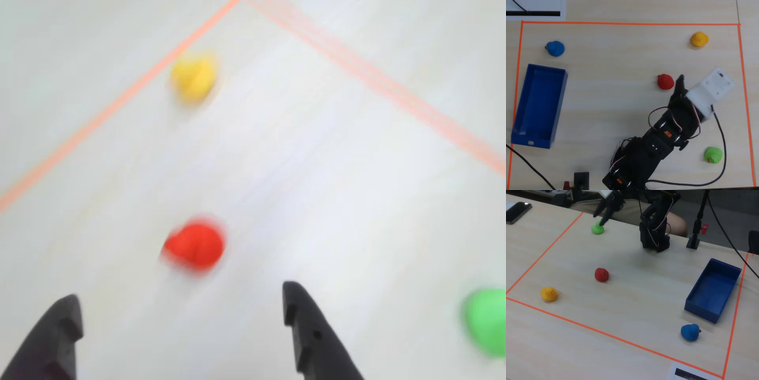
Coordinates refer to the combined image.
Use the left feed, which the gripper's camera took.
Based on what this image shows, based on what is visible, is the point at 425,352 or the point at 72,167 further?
the point at 72,167

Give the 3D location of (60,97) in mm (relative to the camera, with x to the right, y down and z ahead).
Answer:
(-219, -142, 354)

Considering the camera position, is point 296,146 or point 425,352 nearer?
point 425,352

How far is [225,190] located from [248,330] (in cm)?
14.8

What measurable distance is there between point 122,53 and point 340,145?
0.306 meters

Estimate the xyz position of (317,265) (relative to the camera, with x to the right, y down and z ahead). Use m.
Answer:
(0.088, 0.059, 0.280)

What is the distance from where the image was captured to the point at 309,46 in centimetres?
36.0

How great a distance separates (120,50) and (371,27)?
1.103 feet

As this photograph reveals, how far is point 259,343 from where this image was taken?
0.836 feet

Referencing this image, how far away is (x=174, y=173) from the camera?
1.052ft

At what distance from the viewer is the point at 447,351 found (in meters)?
0.234

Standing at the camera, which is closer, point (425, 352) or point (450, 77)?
point (425, 352)

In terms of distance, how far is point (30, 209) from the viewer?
320 millimetres

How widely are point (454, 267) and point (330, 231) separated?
0.386 feet

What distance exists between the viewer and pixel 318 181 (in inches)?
12.24

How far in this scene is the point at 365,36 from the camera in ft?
1.187

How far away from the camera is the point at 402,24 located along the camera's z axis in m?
0.358
